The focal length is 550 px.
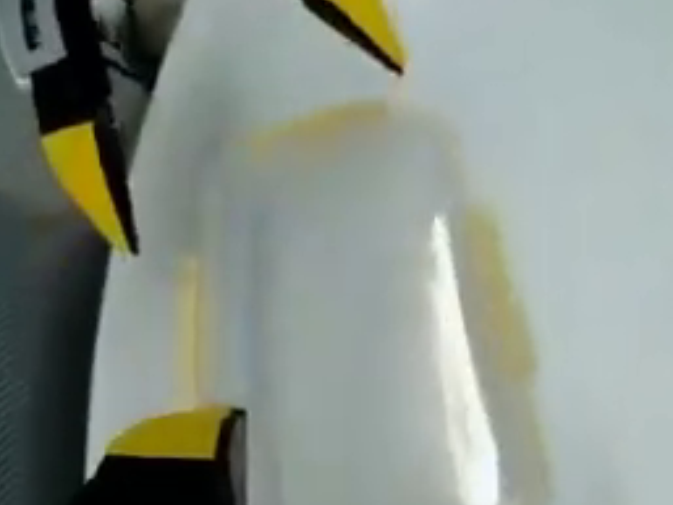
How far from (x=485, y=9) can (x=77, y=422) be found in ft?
1.22

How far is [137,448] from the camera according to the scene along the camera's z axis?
0.10 metres

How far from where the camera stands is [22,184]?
353 mm

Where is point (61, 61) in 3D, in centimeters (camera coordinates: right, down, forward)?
(-9.4, -5.8, 16.0)

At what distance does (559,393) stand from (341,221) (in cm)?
13.6

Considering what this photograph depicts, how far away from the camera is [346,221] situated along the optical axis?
0.926ft

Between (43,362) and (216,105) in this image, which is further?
(216,105)

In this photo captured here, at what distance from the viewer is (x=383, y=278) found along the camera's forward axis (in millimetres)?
261

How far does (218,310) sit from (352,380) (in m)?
0.08

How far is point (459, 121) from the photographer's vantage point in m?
0.30

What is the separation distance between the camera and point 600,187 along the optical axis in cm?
25.7

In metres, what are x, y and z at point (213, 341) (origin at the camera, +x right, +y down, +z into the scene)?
(-0.061, 0.044, 0.266)

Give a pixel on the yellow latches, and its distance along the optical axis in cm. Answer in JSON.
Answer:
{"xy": [496, 294], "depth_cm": 23.8}

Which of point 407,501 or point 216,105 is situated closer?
point 407,501

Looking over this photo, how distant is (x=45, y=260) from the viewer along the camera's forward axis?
32.1 centimetres

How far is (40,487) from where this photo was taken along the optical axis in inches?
9.94

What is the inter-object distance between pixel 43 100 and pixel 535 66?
27.2cm

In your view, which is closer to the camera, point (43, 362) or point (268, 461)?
point (268, 461)
